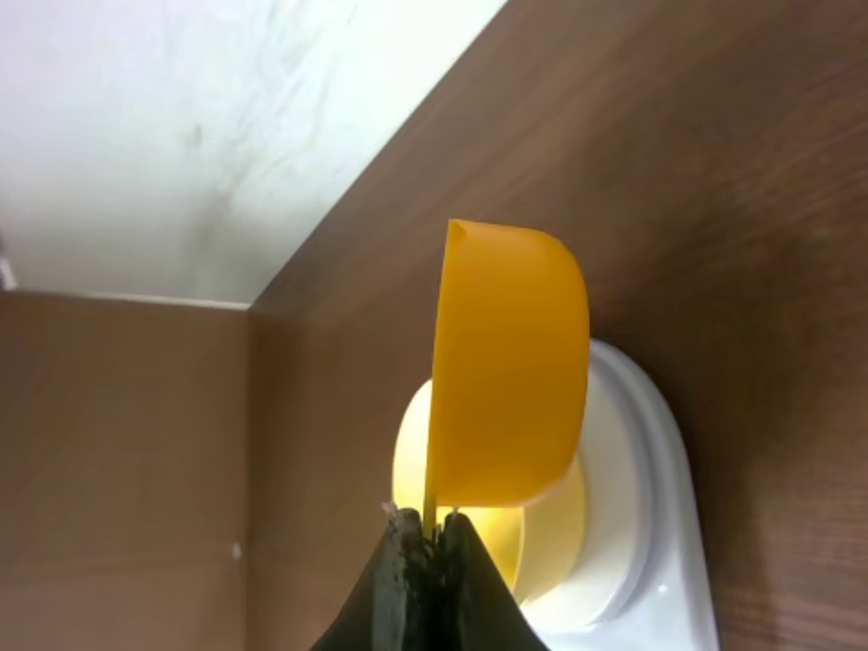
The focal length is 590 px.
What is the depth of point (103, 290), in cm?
95.2
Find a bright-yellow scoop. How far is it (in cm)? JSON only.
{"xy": [510, 349], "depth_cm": 9.4}
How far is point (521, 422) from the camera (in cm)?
9.3
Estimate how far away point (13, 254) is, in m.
0.81
